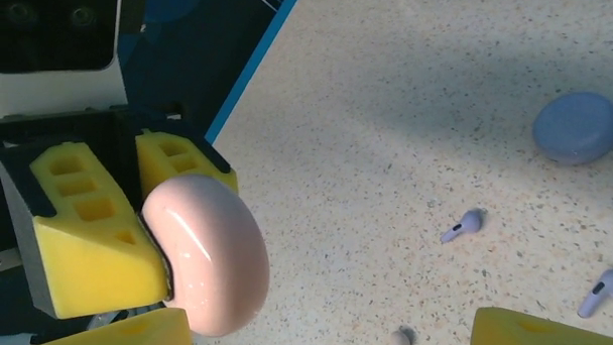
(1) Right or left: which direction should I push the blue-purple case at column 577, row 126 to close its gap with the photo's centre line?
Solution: left
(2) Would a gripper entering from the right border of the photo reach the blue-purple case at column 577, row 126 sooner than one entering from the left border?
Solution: yes
